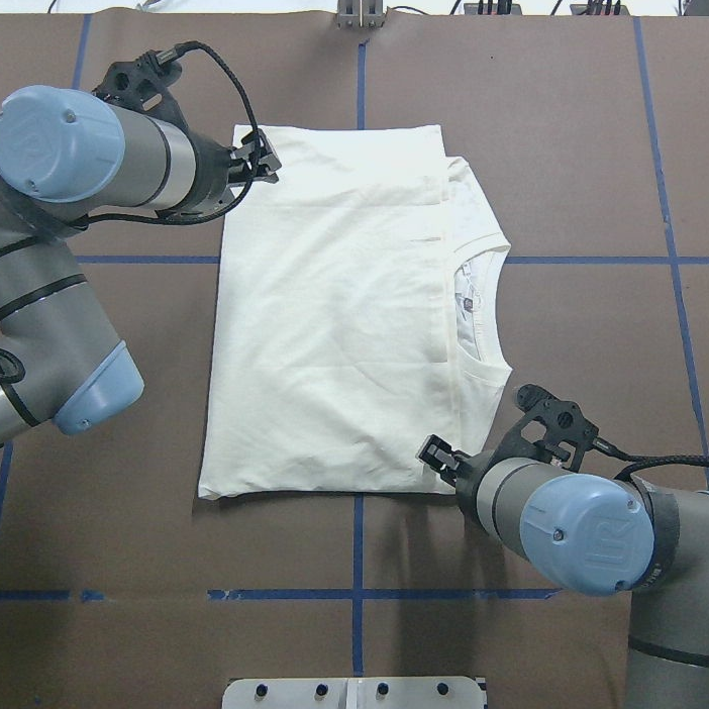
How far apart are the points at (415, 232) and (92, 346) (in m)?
0.47
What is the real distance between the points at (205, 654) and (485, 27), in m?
0.91
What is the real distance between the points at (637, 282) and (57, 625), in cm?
77.8
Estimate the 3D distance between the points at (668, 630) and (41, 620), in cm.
61.5
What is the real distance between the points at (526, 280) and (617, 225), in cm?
15.2
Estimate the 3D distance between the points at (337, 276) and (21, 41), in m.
0.60
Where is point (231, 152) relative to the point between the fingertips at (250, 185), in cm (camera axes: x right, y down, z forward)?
0.2, -0.6, -11.3
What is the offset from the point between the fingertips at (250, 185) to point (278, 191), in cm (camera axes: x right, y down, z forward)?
1.0, -2.5, 14.4
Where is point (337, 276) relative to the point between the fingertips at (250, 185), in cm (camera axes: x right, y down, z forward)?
9.1, 9.1, 10.1
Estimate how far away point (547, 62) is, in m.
1.02
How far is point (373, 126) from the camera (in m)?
0.97
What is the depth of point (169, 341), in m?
0.86
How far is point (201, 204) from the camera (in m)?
0.64
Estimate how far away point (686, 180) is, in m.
0.94
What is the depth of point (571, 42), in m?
1.03
